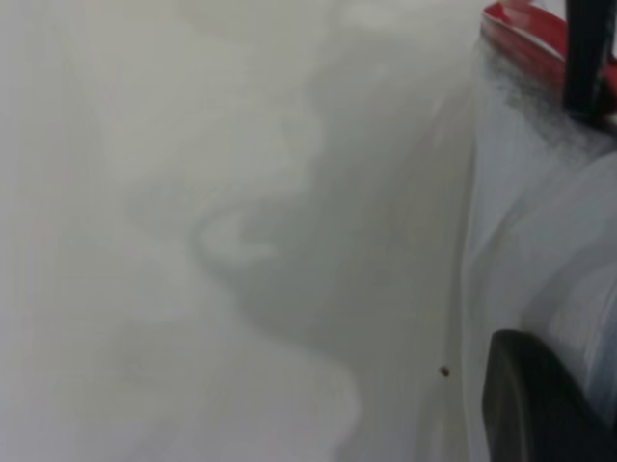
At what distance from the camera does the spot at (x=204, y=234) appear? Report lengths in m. 0.308 m, roughly.
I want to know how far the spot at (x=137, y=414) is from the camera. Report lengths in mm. The spot at (x=137, y=414) sits about 262 mm away.
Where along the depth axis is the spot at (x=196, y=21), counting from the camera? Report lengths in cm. Somewhere near 38.5 cm.
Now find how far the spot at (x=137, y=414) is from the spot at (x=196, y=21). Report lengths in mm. Straight line: 250 mm.
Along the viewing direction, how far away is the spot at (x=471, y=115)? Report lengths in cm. Estimated at 34.9 cm.
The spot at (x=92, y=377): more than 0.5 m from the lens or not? No
